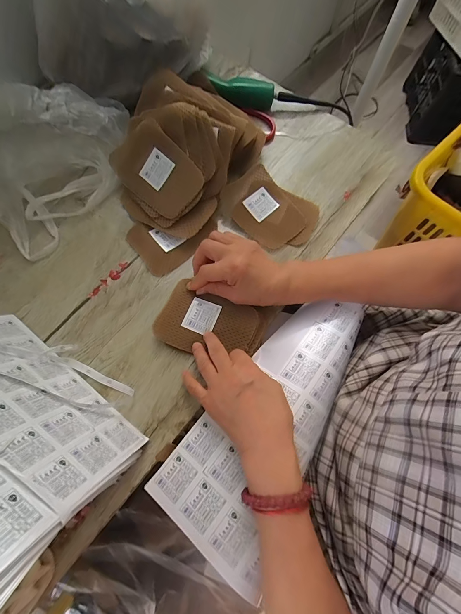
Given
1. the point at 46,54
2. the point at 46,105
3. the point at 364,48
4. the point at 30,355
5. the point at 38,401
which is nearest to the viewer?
the point at 38,401

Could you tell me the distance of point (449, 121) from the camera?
1.225 metres

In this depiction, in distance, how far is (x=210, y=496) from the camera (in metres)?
0.309

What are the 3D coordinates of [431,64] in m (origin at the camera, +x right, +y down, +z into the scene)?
(0.829, -1.003, 1.237)

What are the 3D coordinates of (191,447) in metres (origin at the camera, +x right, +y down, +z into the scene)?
(-0.044, 0.157, 0.335)

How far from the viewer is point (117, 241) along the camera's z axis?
0.455 meters

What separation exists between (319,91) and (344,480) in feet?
5.450

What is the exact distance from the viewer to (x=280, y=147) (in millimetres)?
526

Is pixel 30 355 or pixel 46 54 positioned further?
pixel 46 54

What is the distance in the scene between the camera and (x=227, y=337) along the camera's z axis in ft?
1.283

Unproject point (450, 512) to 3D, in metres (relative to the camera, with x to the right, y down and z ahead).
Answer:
(0.129, 0.121, 0.175)

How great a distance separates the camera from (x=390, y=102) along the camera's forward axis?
4.532 ft

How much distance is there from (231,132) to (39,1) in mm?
329

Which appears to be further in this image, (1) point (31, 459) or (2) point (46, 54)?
(2) point (46, 54)

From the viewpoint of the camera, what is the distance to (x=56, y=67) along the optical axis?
0.471m

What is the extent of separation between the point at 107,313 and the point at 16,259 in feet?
0.543

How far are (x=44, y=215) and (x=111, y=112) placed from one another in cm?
18.7

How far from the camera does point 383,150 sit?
0.517 m

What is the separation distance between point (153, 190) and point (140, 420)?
0.326 meters

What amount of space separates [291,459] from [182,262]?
29.2 cm

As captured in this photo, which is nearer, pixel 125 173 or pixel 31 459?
pixel 31 459

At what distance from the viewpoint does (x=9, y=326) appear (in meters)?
0.388

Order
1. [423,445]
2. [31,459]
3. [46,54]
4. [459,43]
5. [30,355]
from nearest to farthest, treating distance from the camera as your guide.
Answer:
[423,445]
[31,459]
[30,355]
[46,54]
[459,43]
